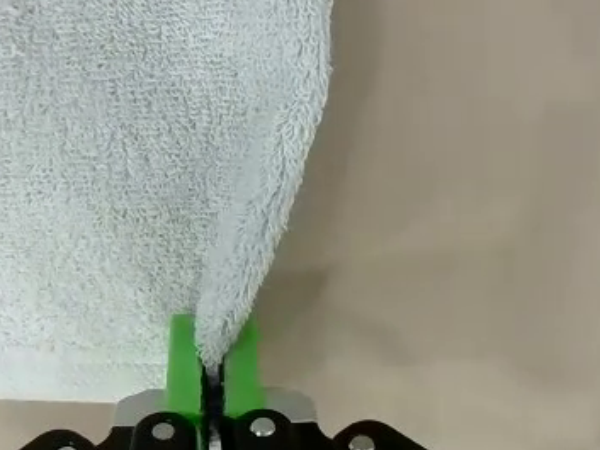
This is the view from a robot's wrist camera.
**What's the camera depth reading for the spot at pixel (31, 151)?**
138 millimetres

**Give an estimate of the distance between the spot at pixel (339, 359) and the spot at pixel (169, 218).**
64 millimetres

**closest to cam between the spot at pixel (218, 84) and the spot at pixel (339, 359)?**
The spot at pixel (218, 84)

**What is the depth value of the spot at pixel (410, 410)?**
183 millimetres

**What depth does the camera see the spot at pixel (169, 218) at?**
147 millimetres

**is the spot at pixel (507, 51) closer than 200 millimetres to the camera**
Yes

**Work out how far the spot at pixel (2, 345) is from the camera's viewpoint.**
159 millimetres

**Quick check: how far is the spot at pixel (410, 410) from the spot at pixel (31, 151)?**
132 millimetres

